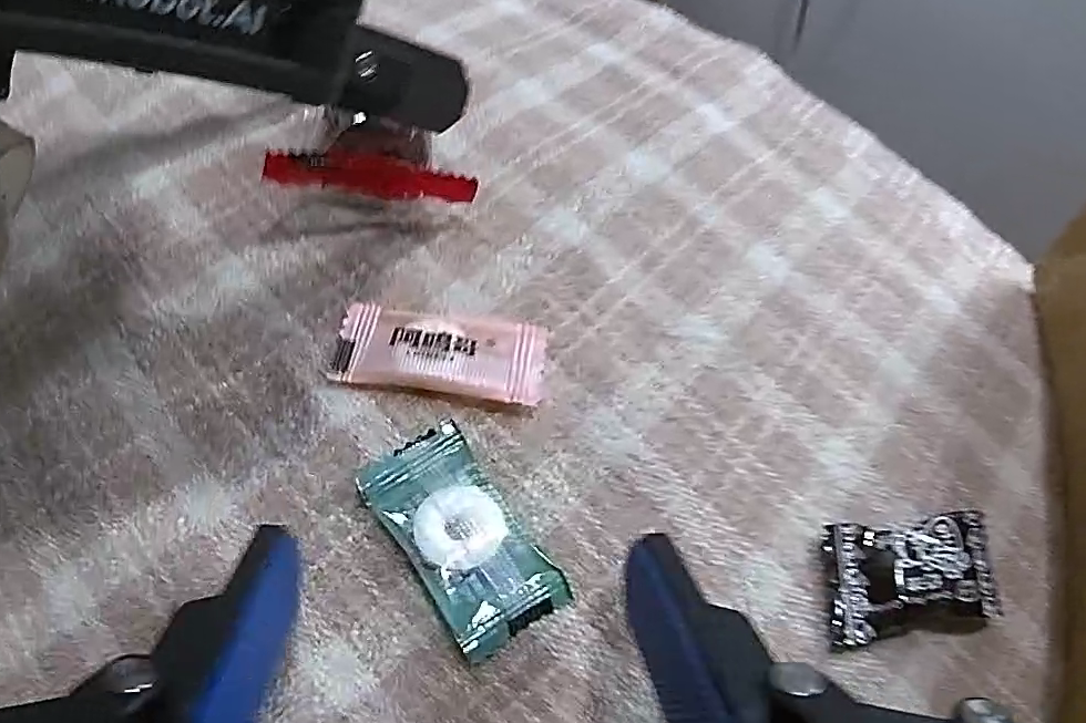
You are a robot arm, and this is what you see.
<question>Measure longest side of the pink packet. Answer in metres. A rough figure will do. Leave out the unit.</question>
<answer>0.05</answer>
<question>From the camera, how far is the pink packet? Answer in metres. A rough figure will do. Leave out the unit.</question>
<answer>0.16</answer>
